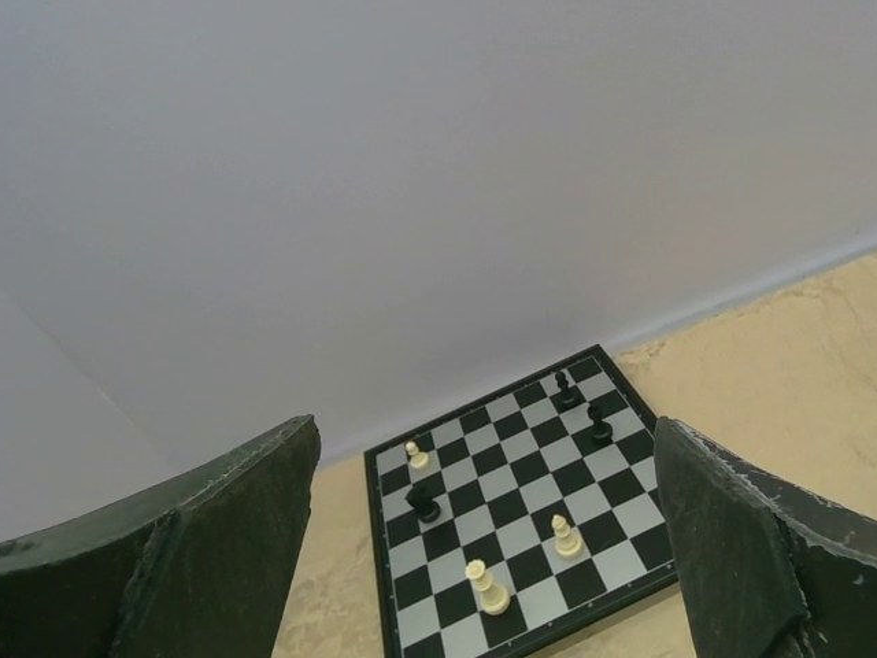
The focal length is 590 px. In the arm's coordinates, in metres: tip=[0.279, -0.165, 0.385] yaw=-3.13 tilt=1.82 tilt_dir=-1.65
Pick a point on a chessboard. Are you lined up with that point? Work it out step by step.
Chessboard: at (517, 507)
Spot straight below the gripper: below the picture
Error right in the picture: about -0.098 m
Error up in the picture: about 0.275 m
Picture right, in the arm's axes = (cos(yaw), sin(yaw)) = (cos(-3.13), sin(-3.13)) = (-1.000, -0.012)
Picture up, in the arm's axes = (-sin(yaw), cos(yaw)) = (0.012, -1.000)
Move = error right * picture right + error up * picture up = -0.098 * (-1.000, -0.012) + 0.275 * (0.012, -1.000) = (0.101, -0.274) m
Goal = tip + move = (0.279, -0.165) + (0.101, -0.274) = (0.380, -0.439) m
Distance to move = sqrt(0.101^2 + (-0.274)^2) = 0.292 m
Lined up (within 0.02 m)? 0.292 >= 0.02, so no
